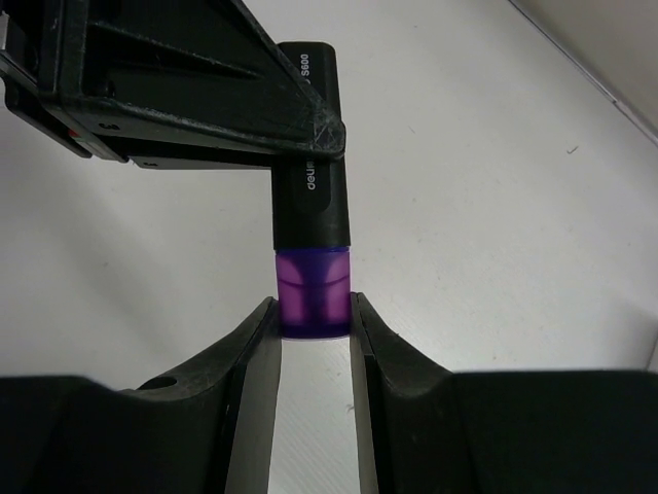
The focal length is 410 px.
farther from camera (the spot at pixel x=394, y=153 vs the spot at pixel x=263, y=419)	the spot at pixel x=394, y=153
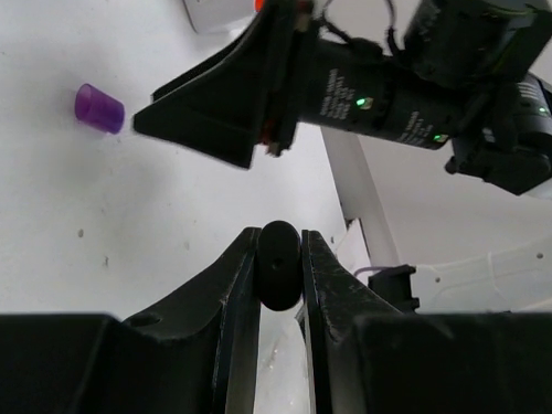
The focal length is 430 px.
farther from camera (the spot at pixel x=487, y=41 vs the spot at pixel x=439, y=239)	the spot at pixel x=439, y=239
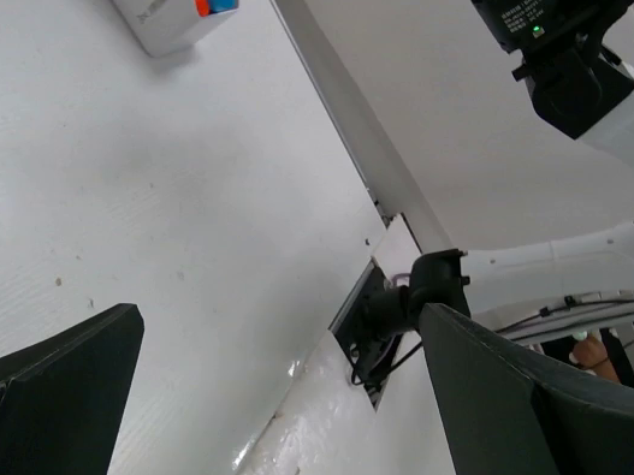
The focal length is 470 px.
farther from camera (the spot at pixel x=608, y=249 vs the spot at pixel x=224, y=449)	the spot at pixel x=608, y=249
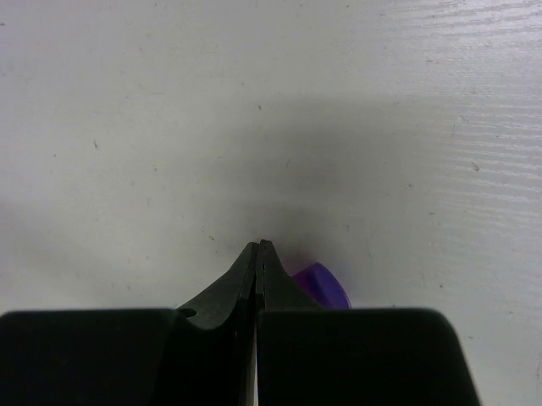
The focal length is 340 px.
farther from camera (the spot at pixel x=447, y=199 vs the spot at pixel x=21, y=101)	the spot at pixel x=21, y=101
